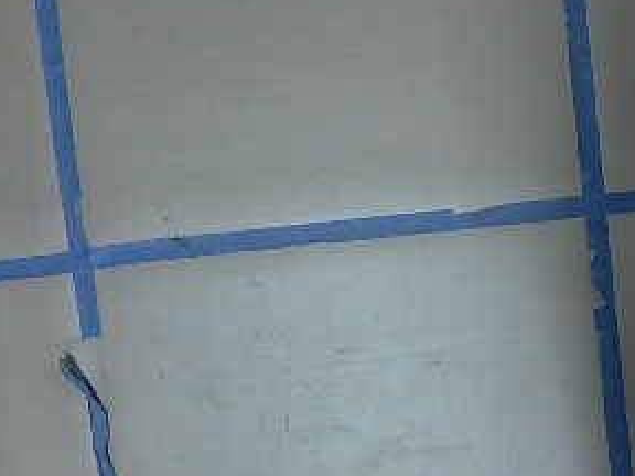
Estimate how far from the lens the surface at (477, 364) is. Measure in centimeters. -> 46.9cm.
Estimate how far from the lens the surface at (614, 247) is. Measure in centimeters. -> 44.9cm.
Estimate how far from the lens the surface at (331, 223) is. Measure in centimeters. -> 47.4cm.
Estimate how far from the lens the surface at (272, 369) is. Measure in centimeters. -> 48.9cm.
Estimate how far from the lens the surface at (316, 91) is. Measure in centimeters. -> 46.7cm.
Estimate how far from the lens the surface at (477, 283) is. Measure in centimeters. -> 46.4cm.
